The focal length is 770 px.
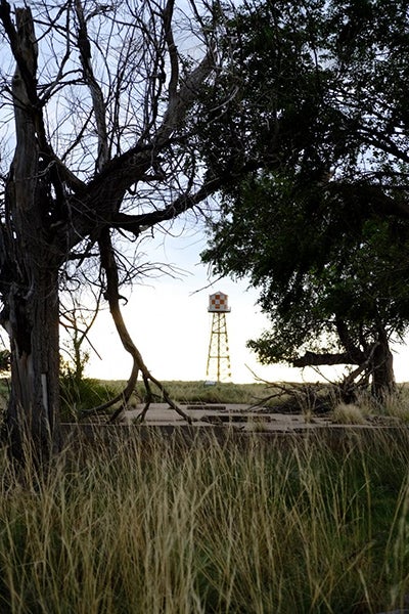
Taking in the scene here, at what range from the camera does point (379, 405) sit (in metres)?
15.2

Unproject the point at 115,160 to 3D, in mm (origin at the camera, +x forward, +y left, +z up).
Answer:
(7465, 867, 1422)

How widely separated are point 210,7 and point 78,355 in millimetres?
6163

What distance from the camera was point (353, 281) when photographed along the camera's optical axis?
10.8 metres

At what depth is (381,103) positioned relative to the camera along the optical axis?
415 inches

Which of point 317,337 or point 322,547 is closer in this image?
point 322,547

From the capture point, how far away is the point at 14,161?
786 cm

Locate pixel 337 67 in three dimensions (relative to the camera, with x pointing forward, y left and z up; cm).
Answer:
(1038, -180, 323)

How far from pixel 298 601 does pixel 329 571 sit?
38cm

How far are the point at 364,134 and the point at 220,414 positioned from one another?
5.21 metres

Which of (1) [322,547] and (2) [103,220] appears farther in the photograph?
(2) [103,220]

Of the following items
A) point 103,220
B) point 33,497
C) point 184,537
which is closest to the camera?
point 184,537

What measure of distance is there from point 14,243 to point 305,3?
4.75 metres

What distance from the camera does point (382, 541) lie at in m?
5.34

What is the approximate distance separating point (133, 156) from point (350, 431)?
420 cm

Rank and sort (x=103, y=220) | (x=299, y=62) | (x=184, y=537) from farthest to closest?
1. (x=299, y=62)
2. (x=103, y=220)
3. (x=184, y=537)

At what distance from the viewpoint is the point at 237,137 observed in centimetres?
837

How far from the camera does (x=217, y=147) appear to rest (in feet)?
27.5

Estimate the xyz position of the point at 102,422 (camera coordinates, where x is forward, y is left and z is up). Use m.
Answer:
(11.95, 1.58, -1.78)

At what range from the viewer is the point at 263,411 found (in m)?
15.5

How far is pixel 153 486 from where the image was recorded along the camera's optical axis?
14.8 ft

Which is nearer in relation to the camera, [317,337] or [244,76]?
[244,76]

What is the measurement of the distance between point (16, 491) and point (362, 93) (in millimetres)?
7350
